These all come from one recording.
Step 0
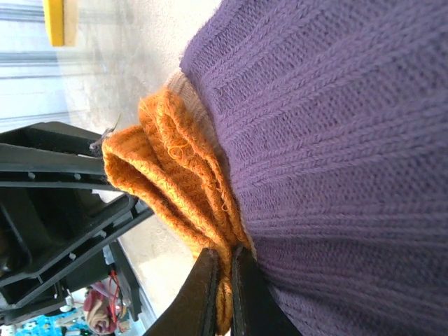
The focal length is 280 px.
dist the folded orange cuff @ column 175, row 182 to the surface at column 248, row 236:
2.8 cm
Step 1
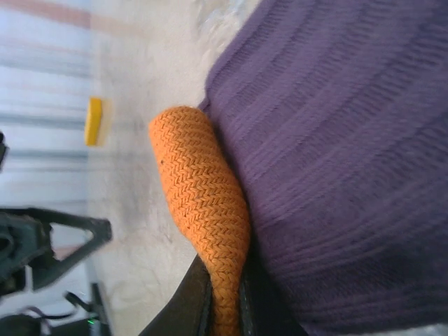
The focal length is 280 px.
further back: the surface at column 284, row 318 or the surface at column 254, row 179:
the surface at column 254, row 179
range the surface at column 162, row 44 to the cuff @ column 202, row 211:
14.1 cm
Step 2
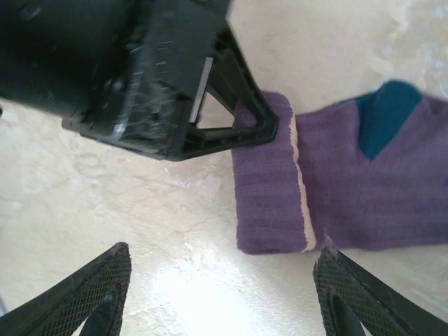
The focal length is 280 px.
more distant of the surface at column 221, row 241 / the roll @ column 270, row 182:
the surface at column 221, row 241
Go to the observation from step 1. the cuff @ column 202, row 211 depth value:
8.1 cm
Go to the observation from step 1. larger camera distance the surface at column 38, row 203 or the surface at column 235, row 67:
the surface at column 38, row 203
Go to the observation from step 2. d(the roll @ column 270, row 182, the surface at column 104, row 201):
14.7 cm
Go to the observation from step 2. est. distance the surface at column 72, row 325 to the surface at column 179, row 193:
14.2 cm
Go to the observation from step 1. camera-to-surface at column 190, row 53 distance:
14.4 cm
